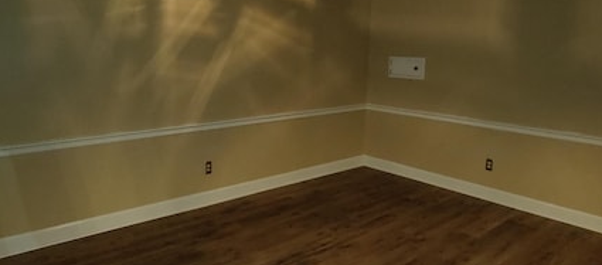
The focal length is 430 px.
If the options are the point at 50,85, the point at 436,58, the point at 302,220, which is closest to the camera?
the point at 50,85

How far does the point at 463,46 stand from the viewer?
3.97 metres

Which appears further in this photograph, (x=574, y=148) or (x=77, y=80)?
(x=574, y=148)

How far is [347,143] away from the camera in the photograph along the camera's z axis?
15.7ft

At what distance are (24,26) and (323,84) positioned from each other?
2666 millimetres

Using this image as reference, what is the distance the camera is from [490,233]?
10.7 ft

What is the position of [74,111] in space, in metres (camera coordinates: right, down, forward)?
(-1.53, -0.14, 2.84)

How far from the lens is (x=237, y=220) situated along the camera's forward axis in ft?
11.1

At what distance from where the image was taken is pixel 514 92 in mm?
3706

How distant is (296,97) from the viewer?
4.20m

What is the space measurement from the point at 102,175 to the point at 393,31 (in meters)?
3.13

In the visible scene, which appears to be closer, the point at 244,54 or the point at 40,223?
the point at 40,223

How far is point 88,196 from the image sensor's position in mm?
2994

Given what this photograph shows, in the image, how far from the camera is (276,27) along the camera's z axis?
12.8 feet

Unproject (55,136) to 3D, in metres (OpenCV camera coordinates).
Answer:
(-1.62, 0.03, 2.79)

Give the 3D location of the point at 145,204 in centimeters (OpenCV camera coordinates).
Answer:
(-120, 56, 329)

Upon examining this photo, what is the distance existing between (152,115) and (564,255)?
10.00ft

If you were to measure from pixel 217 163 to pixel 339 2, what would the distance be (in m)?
2.07

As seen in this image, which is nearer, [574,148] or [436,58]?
[574,148]

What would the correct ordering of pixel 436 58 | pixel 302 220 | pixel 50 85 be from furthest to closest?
pixel 436 58 > pixel 302 220 > pixel 50 85

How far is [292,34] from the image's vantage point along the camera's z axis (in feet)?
13.2

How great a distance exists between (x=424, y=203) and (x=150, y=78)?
252 centimetres

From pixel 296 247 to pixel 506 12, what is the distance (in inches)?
103
